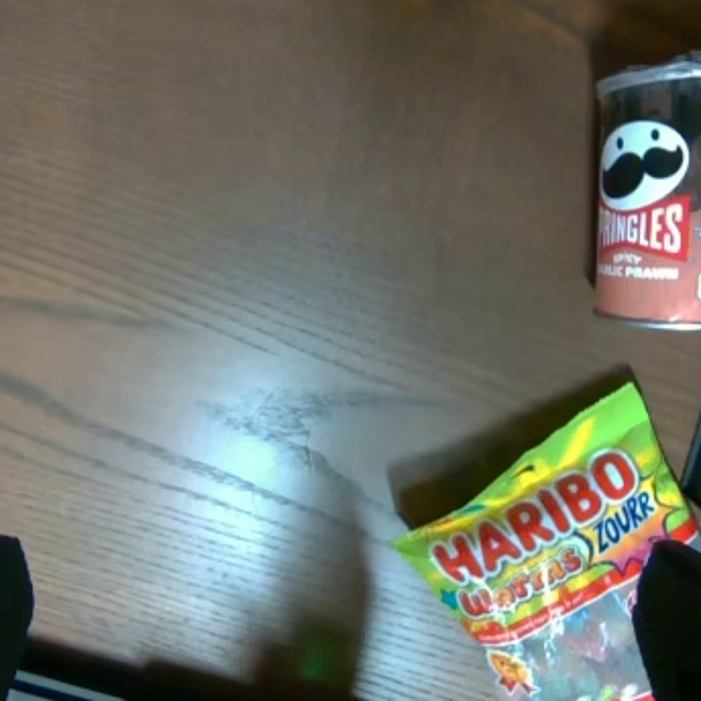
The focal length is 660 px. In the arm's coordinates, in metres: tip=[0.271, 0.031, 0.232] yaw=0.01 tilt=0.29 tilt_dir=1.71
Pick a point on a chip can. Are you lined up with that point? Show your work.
Chip can: pixel (691, 113)
Spot straight below the gripper: (342, 326)
Gap right in the picture ≈ 0.130 m
Gap up in the picture ≈ 0.094 m
Picture right, in the arm's axes = (cos(yaw), sin(yaw)) = (cos(0.01), sin(0.01)) = (1.000, 0.010)
Picture up, in the arm's axes = (-sin(yaw), cos(yaw)) = (-0.010, 1.000)
Move = gap right × picture right + gap up × picture up = 0.130 × (1.000, 0.010) + 0.094 × (-0.010, 1.000) = (0.129, 0.095) m
Goal = tip + move = (0.271, 0.031) + (0.129, 0.095) = (0.400, 0.126) m
Distance to move = √(0.129² + 0.095²) = 0.160 m
Lined up (within 0.02 m)? 0.160 ≥ 0.02, so no
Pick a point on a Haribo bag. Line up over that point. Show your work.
Haribo bag: pixel (532, 559)
Spot straight below the gripper: (342, 326)
Gap right in the picture ≈ 0.095 m
Gap up in the picture ≈ -0.110 m
Picture right, in the arm's axes = (cos(yaw), sin(yaw)) = (cos(0.01), sin(0.01)) = (1.000, 0.010)
Picture up, in the arm's axes = (-sin(yaw), cos(yaw)) = (-0.010, 1.000)
Move = gap right × picture right + gap up × picture up = 0.095 × (1.000, 0.010) + (-0.110) × (-0.010, 1.000) = (0.096, -0.109) m
Goal = tip + move = (0.271, 0.031) + (0.096, -0.109) = (0.367, -0.078) m
Distance to move = √(0.096² + (-0.109)²) = 0.145 m
Lined up already (within 0.02 m)? 0.145 ≥ 0.02, so no
